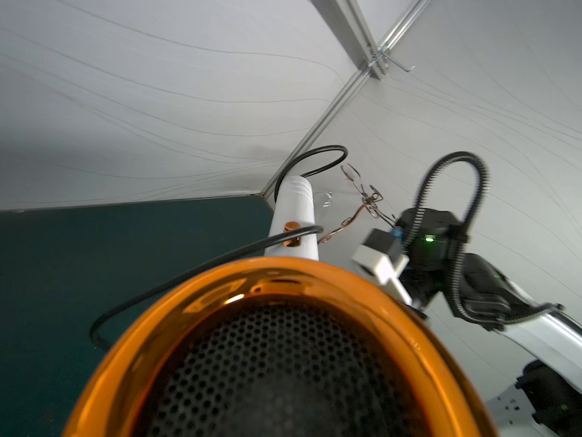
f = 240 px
Can you tell how far the spot at (x=505, y=308) is from the camera, in cm? Number only.
31
camera to the spot at (x=385, y=206) distance pls
I need it in cm. Number only.
81
The spot at (x=4, y=62) closer than the spot at (x=428, y=127)? Write 1 for yes and 0 for no.
1
What depth does the camera see the spot at (x=42, y=258) at, in cm? Number only.
37
For this image, is the camera closer to the spot at (x=491, y=94) or not, when compared with the spot at (x=201, y=49)? Write 1 for yes and 0 for no.
0
